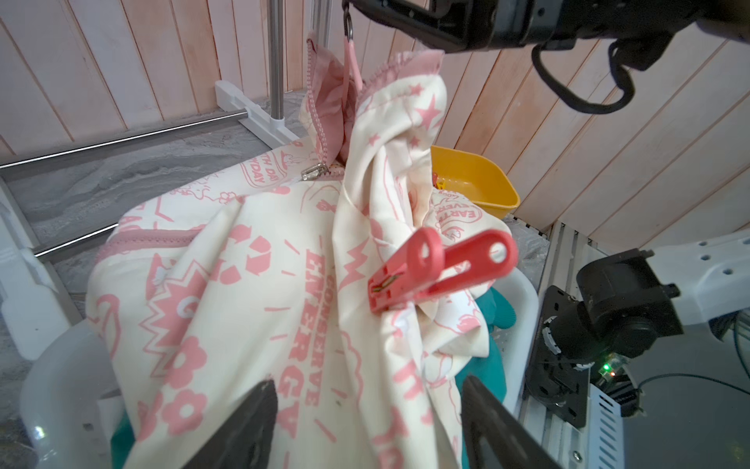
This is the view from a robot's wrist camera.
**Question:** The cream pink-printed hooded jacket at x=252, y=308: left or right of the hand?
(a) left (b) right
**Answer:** a

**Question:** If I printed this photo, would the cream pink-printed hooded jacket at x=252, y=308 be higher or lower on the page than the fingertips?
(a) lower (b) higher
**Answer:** b

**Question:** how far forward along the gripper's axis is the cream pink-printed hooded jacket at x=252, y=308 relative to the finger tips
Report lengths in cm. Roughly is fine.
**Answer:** 2 centimetres

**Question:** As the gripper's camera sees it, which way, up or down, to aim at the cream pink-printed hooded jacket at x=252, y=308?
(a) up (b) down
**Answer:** a

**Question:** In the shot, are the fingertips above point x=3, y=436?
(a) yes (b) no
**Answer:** a

